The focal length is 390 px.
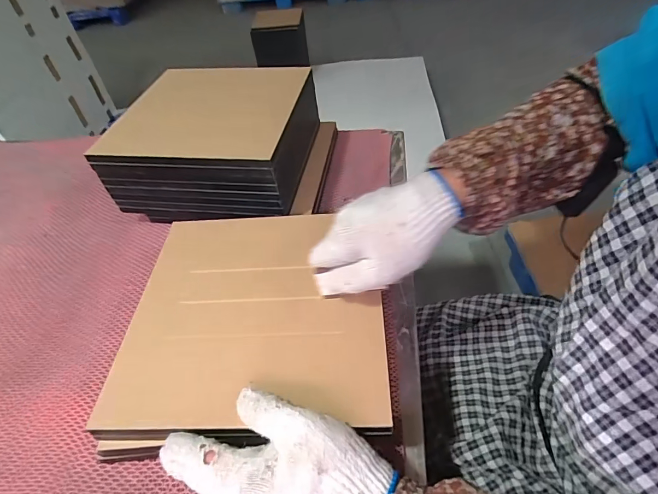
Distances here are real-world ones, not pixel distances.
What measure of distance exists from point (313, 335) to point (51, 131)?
1.657 meters

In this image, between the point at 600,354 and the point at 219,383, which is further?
the point at 219,383

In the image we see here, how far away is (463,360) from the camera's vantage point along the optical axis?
19.53 inches

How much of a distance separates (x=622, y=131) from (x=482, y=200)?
138mm

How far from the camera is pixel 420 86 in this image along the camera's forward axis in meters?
2.120

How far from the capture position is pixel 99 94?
1736mm

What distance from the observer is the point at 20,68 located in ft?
4.573

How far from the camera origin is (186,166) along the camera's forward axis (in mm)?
472

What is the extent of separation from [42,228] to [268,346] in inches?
17.46

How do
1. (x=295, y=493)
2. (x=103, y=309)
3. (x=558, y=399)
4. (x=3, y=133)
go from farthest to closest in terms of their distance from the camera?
1. (x=3, y=133)
2. (x=103, y=309)
3. (x=558, y=399)
4. (x=295, y=493)

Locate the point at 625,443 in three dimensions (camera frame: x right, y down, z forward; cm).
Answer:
(19.9, 13.2, 26.3)

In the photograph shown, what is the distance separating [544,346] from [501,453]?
0.514 ft

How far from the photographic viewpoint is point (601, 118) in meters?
0.329

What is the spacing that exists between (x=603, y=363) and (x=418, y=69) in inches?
79.86

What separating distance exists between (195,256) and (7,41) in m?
1.490

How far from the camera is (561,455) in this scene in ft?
1.269

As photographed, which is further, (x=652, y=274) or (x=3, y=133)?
(x=3, y=133)

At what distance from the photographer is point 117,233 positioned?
56.1 cm

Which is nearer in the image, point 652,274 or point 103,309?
point 652,274

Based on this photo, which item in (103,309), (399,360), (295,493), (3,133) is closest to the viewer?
(295,493)

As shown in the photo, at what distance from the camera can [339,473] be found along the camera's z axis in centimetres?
26.5

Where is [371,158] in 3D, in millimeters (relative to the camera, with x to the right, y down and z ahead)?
(68, -143, 631)

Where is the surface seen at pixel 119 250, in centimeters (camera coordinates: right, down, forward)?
(-28.6, 0.5, 53.6)
